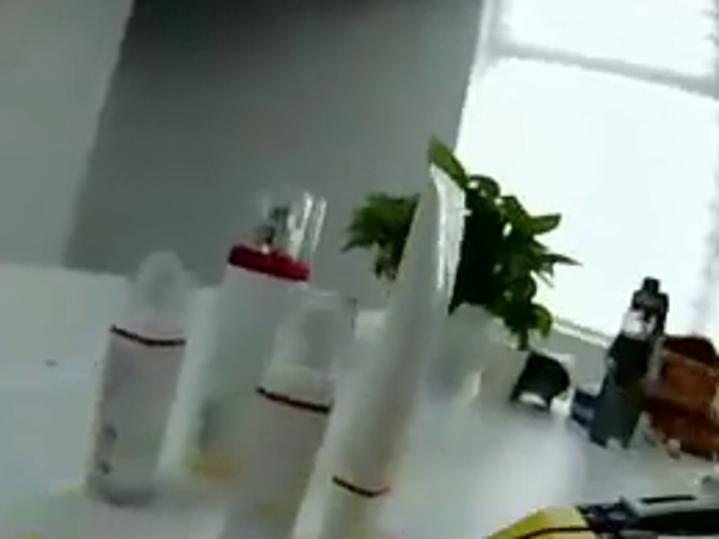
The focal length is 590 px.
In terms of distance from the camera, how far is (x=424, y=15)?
259.4 centimetres

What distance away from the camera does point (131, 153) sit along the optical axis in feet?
11.014

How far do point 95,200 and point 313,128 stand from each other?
162.0 cm

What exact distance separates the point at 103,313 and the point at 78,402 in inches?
13.82

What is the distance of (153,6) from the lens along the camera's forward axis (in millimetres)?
3500

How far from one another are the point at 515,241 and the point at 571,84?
5.433 ft

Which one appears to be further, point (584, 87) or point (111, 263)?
point (111, 263)

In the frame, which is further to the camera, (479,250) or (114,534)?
(479,250)

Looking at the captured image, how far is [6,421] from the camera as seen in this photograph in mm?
278

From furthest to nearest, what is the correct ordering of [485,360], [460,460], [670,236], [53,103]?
1. [53,103]
2. [670,236]
3. [485,360]
4. [460,460]

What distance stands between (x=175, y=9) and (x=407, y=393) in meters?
3.759

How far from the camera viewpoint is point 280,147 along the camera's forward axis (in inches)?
112.42

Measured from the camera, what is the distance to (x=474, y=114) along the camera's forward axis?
8.017 ft

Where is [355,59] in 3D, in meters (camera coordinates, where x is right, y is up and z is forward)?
(0.023, 1.021, 2.736)

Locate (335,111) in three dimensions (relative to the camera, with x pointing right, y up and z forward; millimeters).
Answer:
(-86, 753, 2742)

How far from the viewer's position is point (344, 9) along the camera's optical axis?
2.801 meters

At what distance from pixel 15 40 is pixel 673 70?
281.9 cm

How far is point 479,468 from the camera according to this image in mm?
491

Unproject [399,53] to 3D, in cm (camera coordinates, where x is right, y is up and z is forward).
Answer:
(22.9, 100.9, 263.2)

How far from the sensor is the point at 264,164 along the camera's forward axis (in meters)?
2.885

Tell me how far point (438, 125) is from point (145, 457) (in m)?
2.408

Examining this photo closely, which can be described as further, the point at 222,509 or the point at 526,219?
the point at 526,219

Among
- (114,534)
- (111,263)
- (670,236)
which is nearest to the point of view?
(114,534)
